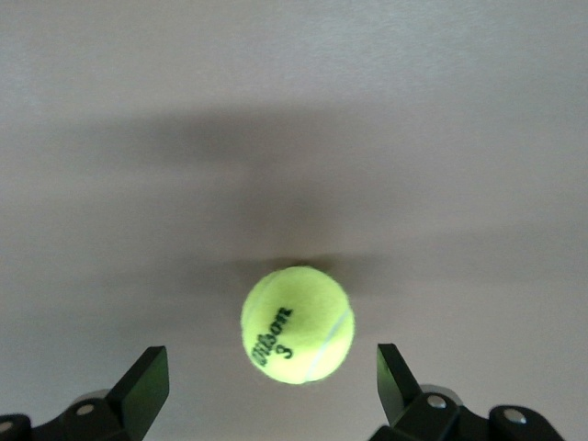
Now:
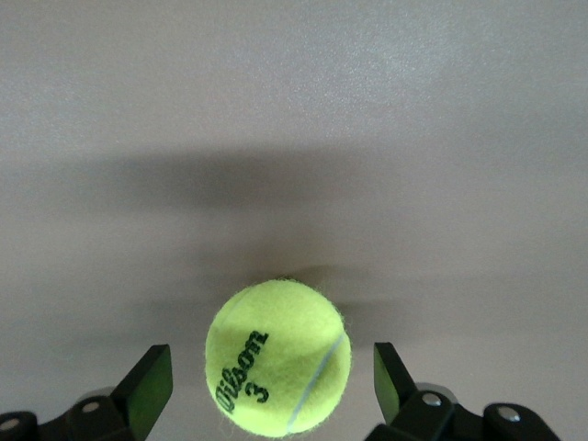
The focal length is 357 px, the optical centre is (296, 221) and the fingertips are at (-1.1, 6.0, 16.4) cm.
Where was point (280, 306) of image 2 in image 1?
[300, 288]
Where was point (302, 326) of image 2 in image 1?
[317, 304]
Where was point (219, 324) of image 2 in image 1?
[253, 302]
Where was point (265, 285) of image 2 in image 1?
[287, 271]
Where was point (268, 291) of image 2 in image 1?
[290, 277]
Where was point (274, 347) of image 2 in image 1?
[296, 319]
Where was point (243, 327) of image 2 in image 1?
[273, 304]
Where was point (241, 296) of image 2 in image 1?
[269, 279]
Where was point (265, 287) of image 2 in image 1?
[287, 273]
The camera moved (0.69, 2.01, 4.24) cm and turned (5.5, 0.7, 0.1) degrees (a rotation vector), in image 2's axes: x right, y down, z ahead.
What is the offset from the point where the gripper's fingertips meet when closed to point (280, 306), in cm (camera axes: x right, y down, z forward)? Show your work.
Same point in image 1: (300, 288)
Lens distortion: small
Without the rotation = (300, 288) rotated by (-5.5, -0.7, -0.1) degrees = (296, 324)
Parallax in y = 324 - 306 = 18 px
Pixels from centre = 324 - 221 = 103 px
Depth = (focal length × move down - pixels from centre × move ahead) / parallax = (357 × 2.01 - 103 × 4.24) / 18 = (717.57 - 436.72) / 18 = 280.85 / 18 = 15.6 cm
Right of the camera = (x - centre x) × depth / focal length = (280 - 296) × 15.6 / 357 = -0.7 cm
Down from the camera = (y - centre y) × depth / focal length = (306 - 221) × 15.6 / 357 = 3.7 cm
From the fingertips = (right, down, depth) - fingertips = (-0.7, 3.7, 15.6) - (-1.1, 6.0, 16.4) = (0.4, -2.3, -0.8) cm
If I closed now, would that point be between the fingertips? no
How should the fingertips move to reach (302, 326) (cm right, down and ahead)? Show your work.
Same point in image 1: (317, 304)
Lens distortion: small
Without the rotation = (317, 304) rotated by (-5.5, -0.7, -0.1) degrees = (313, 341)
Parallax in y = 341 - 326 = 15 px
Pixels from centre = 341 - 221 = 120 px
Depth = (focal length × move down - pixels from centre × move ahead) / parallax = (357 × 2.01 - 120 × 4.24) / 15 = (717.57 - 508.8) / 15 = 208.77 / 15 = 13.9 cm
Right of the camera = (x - centre x) × depth / focal length = (302 - 296) × 13.9 / 357 = 0.2 cm
Down from the camera = (y - centre y) × depth / focal length = (326 - 221) × 13.9 / 357 = 4.1 cm
From the fingertips = (right, down, depth) - fingertips = (0.2, 4.1, 13.9) - (-1.1, 6.0, 16.4) = (1.3, -1.9, -2.5) cm
If I closed now, would that point be between the fingertips? no
